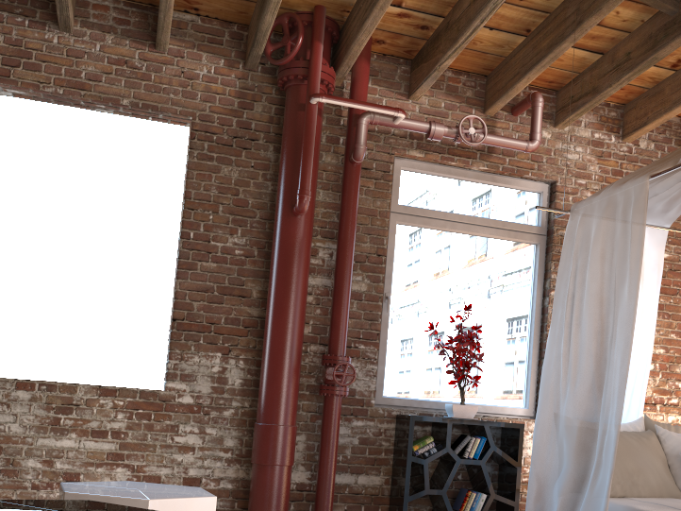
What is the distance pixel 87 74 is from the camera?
18.3ft

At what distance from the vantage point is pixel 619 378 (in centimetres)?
397

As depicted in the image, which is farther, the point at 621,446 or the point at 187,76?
the point at 187,76

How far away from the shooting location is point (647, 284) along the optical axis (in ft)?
16.1

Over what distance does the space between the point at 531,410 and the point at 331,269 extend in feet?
6.05

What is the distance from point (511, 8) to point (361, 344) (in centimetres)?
237

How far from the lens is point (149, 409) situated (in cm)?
533

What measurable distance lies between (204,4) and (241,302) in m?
1.94

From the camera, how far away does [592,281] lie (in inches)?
172

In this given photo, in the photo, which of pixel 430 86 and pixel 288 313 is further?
pixel 430 86

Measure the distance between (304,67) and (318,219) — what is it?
3.25 ft

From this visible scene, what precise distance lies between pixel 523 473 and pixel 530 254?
164 centimetres

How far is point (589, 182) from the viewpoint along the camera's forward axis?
6.39 meters

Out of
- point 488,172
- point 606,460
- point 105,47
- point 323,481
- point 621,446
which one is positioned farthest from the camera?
point 488,172

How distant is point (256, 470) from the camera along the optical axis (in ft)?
17.0

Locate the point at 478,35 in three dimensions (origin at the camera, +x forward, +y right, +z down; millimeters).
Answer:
(5730, 921, -1458)

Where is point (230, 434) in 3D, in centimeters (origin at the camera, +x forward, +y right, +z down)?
(542, -72, 118)

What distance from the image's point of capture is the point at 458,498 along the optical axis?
554 cm

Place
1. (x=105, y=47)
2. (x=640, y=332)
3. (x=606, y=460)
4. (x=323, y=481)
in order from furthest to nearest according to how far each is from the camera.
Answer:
(x=105, y=47)
(x=323, y=481)
(x=640, y=332)
(x=606, y=460)

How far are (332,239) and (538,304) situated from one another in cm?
166

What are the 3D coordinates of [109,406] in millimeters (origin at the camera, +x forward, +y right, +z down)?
(5271, -1454, 955)

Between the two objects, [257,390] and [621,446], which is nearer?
[621,446]

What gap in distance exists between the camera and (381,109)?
5436mm
